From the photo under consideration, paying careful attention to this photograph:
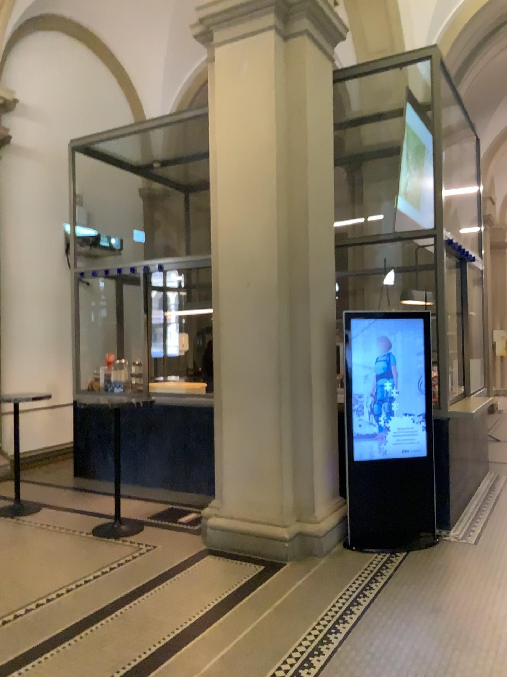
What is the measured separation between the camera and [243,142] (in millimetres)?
4438

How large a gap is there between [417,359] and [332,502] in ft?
4.45

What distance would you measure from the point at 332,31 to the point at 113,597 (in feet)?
14.7

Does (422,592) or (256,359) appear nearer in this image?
(422,592)

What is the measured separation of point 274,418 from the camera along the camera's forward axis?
4332 millimetres

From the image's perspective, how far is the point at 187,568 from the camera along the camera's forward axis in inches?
156

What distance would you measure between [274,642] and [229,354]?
210 centimetres

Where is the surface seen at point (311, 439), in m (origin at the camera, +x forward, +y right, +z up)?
(4.37, 0.46, -0.83)

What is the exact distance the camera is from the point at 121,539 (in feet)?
14.8

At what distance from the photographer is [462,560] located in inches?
158

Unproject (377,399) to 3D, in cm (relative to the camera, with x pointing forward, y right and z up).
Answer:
(450, 100, -54)

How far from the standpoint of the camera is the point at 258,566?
13.1ft

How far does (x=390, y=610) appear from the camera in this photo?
3.31m

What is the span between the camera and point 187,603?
11.3ft

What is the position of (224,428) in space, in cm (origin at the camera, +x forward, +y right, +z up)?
(451, -22, -78)

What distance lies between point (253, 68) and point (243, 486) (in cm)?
324

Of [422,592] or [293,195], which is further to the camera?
[293,195]

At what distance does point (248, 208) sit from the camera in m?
4.40

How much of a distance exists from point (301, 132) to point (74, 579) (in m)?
3.60

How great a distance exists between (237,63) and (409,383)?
2882 mm
